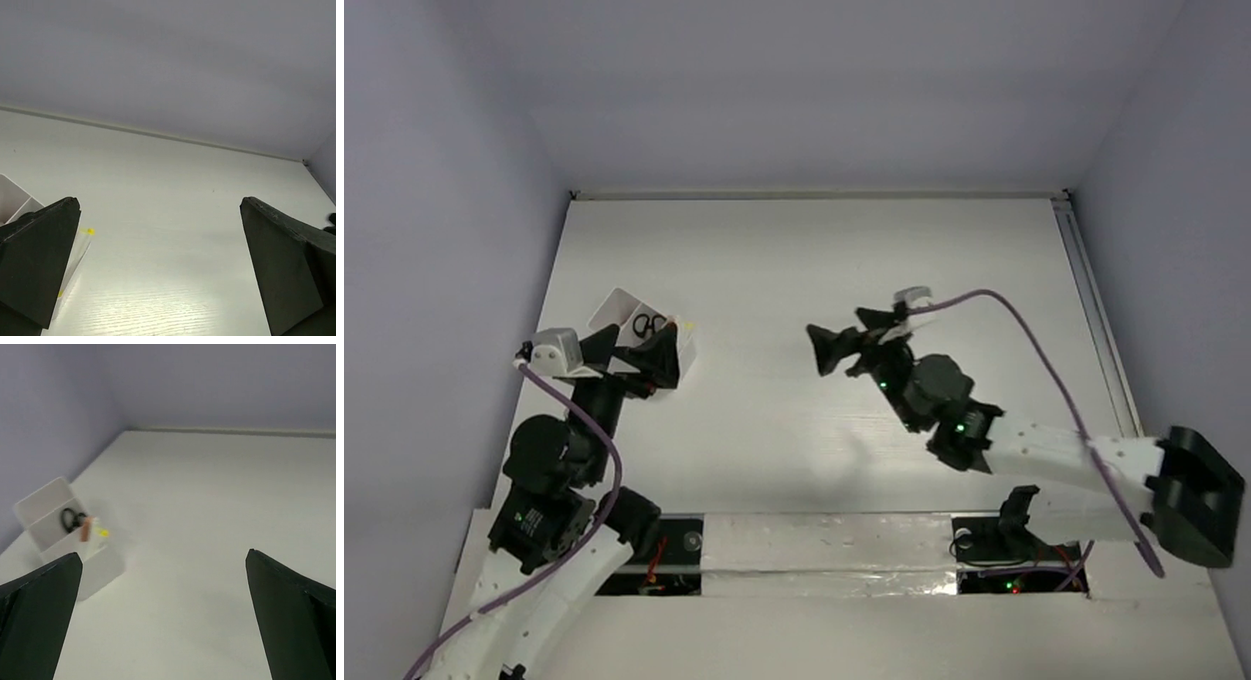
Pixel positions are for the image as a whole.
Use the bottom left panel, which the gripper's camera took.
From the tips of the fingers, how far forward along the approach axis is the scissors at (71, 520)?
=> Approximately 9.2 in.
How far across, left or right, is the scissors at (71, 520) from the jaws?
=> It comes to 6.4 in left.
